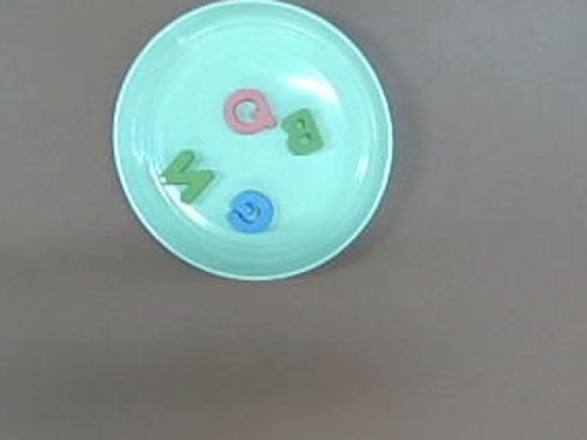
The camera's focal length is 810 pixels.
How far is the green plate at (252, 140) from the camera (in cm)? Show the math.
Physical size ≈ 19.7 cm
Opposite edges: (115, 139), (390, 139)
Apparent size = 390 − 115 = 275 px
Depth = focal length × physical size / apparent size = 810 × 19.7 / 275 = 58.0 cm
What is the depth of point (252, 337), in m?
0.619
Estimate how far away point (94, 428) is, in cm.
63.3
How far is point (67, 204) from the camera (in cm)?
60.3
